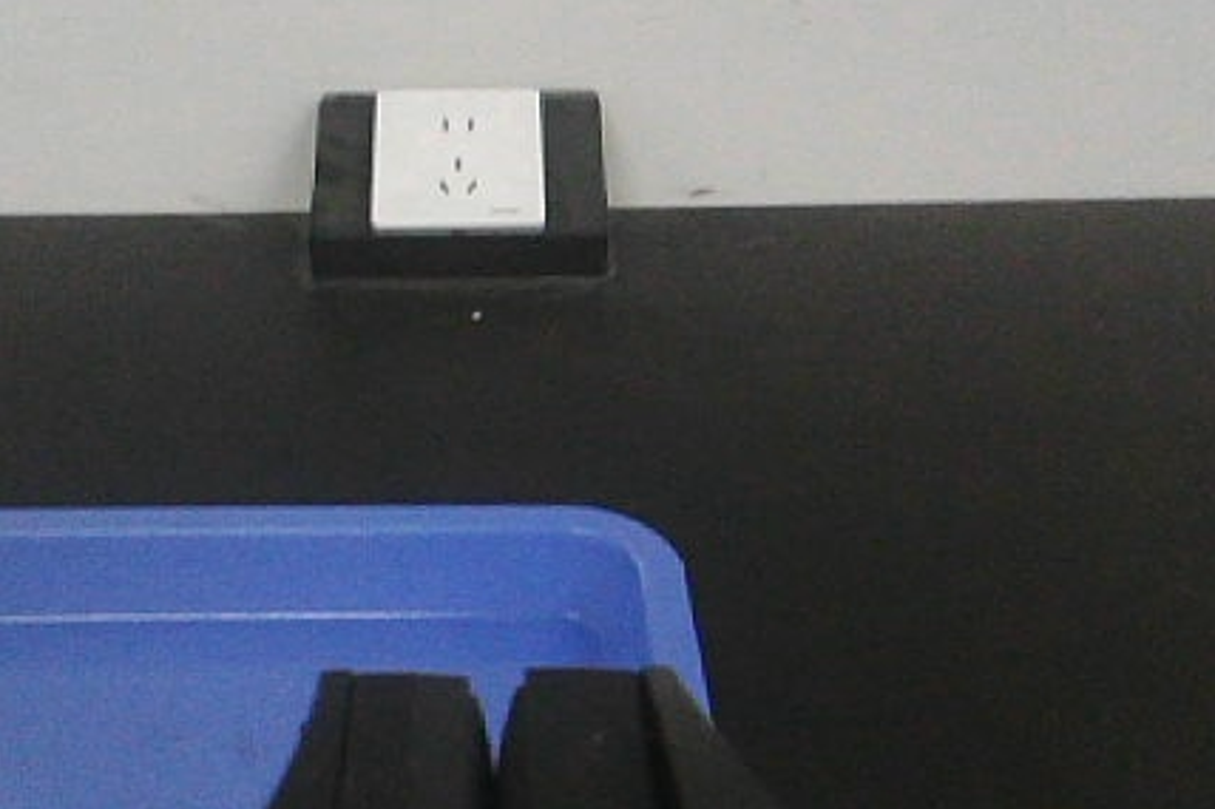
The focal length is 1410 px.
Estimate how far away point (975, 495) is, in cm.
52.6
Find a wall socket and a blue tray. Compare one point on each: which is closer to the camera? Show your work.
Wall socket: pixel (458, 151), depth ≈ 70.6 cm
Blue tray: pixel (49, 702), depth ≈ 43.4 cm
Comparison: 43.4 < 70.6
Answer: blue tray
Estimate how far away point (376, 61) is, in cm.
72.9
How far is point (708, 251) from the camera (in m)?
0.712
